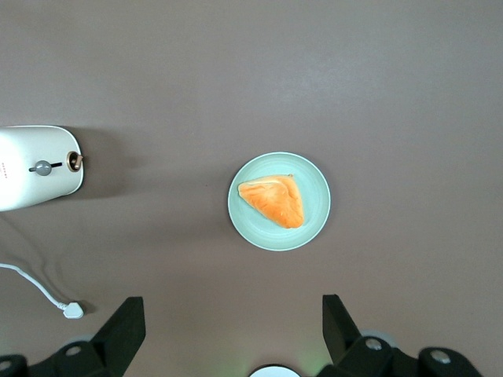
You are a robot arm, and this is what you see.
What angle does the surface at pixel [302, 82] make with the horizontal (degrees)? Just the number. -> 0
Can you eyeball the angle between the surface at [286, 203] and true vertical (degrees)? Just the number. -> 64
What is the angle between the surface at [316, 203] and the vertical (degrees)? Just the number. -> 79
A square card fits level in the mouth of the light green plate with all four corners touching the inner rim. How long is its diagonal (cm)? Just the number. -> 18.1
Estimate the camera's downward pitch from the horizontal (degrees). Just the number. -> 78
